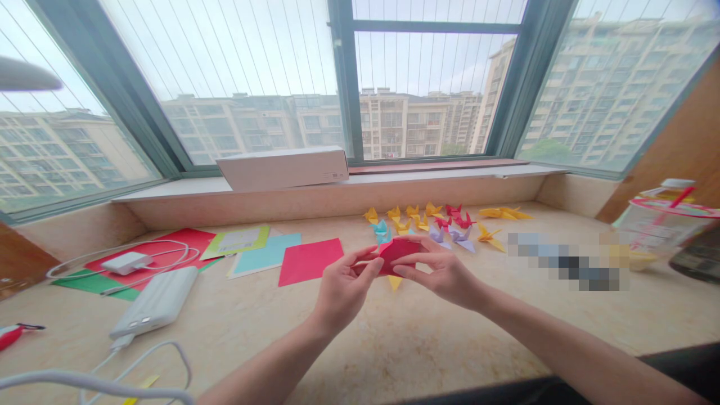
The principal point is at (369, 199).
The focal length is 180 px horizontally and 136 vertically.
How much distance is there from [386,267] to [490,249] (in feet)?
1.092

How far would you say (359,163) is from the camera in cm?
85.0

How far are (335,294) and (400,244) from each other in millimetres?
128

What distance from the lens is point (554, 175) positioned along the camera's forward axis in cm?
68.4

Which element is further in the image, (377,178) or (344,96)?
(344,96)

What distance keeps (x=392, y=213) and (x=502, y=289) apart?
1.217ft

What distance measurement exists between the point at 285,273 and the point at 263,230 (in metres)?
0.270

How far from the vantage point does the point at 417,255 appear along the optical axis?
0.259 metres

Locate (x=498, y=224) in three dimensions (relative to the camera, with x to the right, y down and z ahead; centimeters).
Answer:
(40.5, 10.5, 55.8)

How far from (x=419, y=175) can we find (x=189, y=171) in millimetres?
956

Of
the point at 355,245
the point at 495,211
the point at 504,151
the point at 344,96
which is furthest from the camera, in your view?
the point at 504,151

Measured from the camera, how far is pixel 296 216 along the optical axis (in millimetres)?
659

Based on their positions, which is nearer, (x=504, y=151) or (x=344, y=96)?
(x=344, y=96)

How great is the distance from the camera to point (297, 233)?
0.558 metres

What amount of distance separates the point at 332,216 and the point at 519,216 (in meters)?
0.653

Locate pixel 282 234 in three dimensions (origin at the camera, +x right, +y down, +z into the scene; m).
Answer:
(-0.271, 0.146, 0.556)

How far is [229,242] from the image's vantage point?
0.513 meters

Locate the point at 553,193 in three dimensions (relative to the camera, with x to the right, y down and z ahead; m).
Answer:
(0.731, -0.033, 0.706)

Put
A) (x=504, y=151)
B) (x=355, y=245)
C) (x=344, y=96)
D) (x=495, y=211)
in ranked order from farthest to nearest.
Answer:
(x=504, y=151)
(x=344, y=96)
(x=495, y=211)
(x=355, y=245)

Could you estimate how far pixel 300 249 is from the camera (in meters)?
0.468

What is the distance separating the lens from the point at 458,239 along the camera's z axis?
47.2 cm

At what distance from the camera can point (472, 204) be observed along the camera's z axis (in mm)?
742
